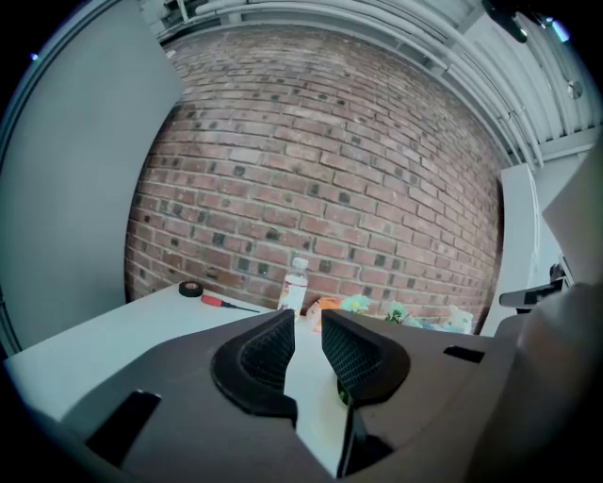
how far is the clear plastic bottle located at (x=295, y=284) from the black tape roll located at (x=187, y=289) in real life about 31.3 cm
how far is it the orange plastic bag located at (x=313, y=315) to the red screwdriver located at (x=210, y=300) about 28.5 cm
